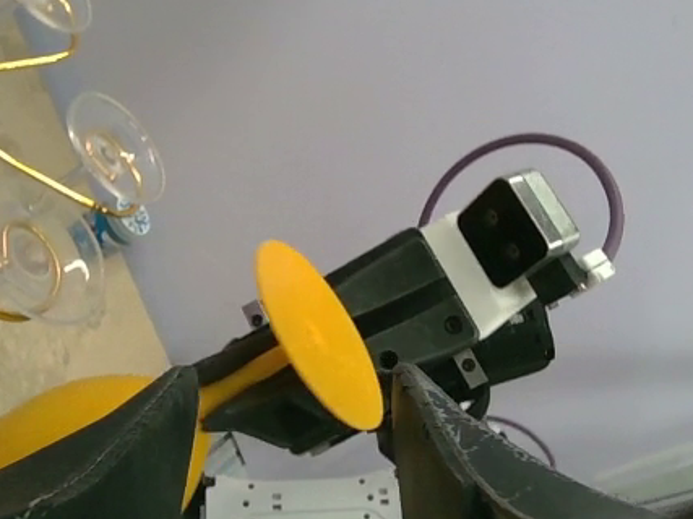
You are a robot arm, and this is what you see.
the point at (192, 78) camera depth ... 0.854 m
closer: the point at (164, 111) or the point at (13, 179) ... The point at (13, 179)
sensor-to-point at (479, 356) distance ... 0.355 m
